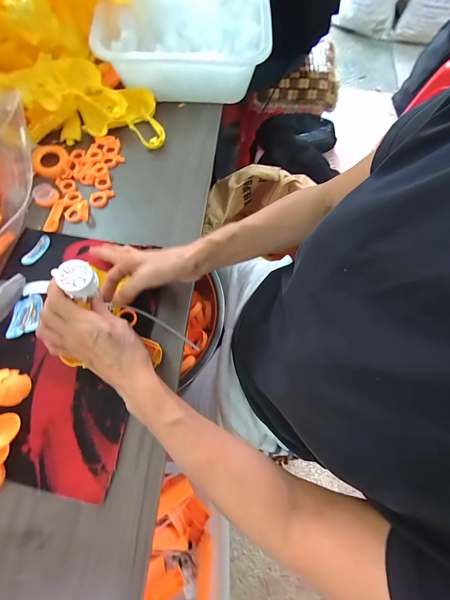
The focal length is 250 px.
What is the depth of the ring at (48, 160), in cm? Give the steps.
Endpoints: (32, 162), (68, 162)
Real span: about 6.1 cm
Span in the image = 68 - 32 = 36 px
Distance = focal length * real span / span in the image = 250 * 6.1 / 36 = 42.4 cm
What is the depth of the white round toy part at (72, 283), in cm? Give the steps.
Endpoints: (64, 261), (90, 299)
Real span: about 5.0 cm
Span in the image = sqrt((90 - 64)^2 + (299 - 261)^2) = 46 px
Distance = focal length * real span / span in the image = 250 * 5.0 / 46 = 27.2 cm
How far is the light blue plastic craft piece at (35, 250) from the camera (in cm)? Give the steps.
Endpoints: (49, 236), (23, 265)
Real span: about 5.9 cm
Span in the image = sqrt((49 - 23)^2 + (265 - 236)^2) = 39 px
Distance = focal length * real span / span in the image = 250 * 5.9 / 39 = 37.8 cm
